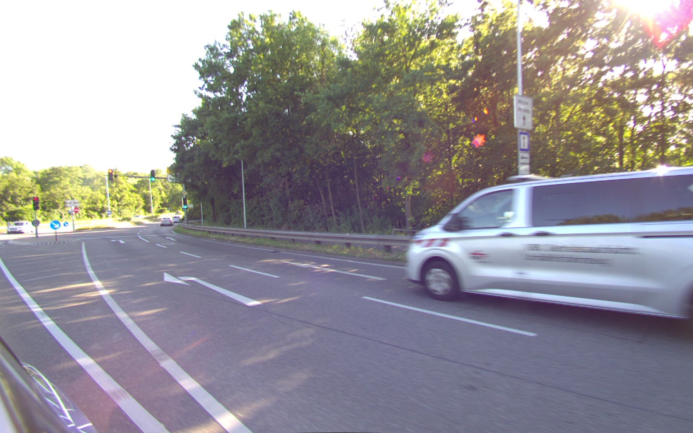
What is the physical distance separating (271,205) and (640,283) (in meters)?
22.2

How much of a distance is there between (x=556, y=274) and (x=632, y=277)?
0.79m

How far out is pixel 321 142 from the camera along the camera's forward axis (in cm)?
1668

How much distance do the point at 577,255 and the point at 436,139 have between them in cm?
1147

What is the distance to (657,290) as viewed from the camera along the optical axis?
4052 millimetres

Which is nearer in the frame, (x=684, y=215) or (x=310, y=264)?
(x=684, y=215)

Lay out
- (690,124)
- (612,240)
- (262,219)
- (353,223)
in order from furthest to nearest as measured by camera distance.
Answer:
(262,219) → (353,223) → (690,124) → (612,240)

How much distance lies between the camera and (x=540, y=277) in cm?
488

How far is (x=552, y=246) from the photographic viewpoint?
15.8 ft

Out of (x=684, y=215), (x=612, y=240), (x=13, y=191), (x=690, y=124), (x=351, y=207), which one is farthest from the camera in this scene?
(x=13, y=191)

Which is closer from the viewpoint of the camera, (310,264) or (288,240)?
(310,264)

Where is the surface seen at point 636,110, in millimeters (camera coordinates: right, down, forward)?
(8121, -2791, 9893)

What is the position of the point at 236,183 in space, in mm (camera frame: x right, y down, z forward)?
(-9363, -2794, 32367)

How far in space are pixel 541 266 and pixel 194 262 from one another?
417 inches

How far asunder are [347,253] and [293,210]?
10671 millimetres

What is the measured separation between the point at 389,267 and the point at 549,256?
5.51 meters

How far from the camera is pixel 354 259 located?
11.9 m

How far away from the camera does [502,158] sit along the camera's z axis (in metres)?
12.7

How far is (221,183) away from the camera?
3460 centimetres

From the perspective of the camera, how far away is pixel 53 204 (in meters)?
77.7

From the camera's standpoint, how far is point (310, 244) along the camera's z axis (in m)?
15.2

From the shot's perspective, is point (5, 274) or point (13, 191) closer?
point (5, 274)

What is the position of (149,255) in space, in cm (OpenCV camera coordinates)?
(-794, 163, 1497)
